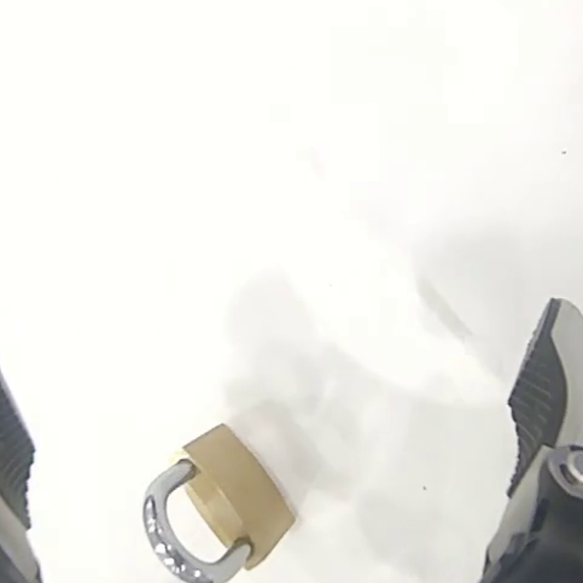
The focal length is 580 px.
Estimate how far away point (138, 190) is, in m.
0.232
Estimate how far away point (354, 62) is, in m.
0.200
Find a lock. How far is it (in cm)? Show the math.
Position in the image: (239, 501)
Endpoints: (172, 466), (255, 565)
Size in pixels = sqrt((255 - 172)^2 + (565 - 466)^2) = 129 px
Physical size ≈ 4.2 cm
Depth = focal length * physical size / size in pixels = 580 * 4.2 / 129 = 18.9 cm
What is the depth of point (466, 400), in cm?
19.1
